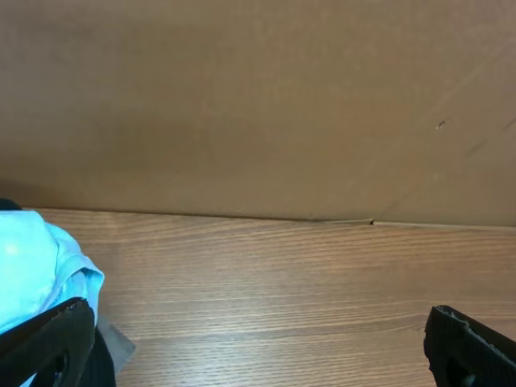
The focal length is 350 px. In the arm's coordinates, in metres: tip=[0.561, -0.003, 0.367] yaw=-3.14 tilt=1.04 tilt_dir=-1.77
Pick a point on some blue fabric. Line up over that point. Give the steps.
Blue fabric: pixel (3, 264)
Going straight down, the gripper lands at: (150, 382)
Gap right in the image ≈ -0.136 m
Gap up in the image ≈ 0.071 m
Image right, in the arm's axes = (cos(yaw), sin(yaw)) = (cos(-3.14), sin(-3.14)) = (-1.000, -0.002)
Image up, in the arm's axes = (-sin(yaw), cos(yaw)) = (0.002, -1.000)
Move = gap right × image right + gap up × image up = -0.136 × (-1.000, -0.002) + 0.071 × (0.002, -1.000) = (0.136, -0.071) m
Target = tip + move = (0.561, -0.003) + (0.136, -0.071) = (0.697, -0.074) m
Length of the move = √(0.136² + (-0.071)²) = 0.153 m
Lined up to begin with (within 0.02 m)? 0.153 ≥ 0.02, so no
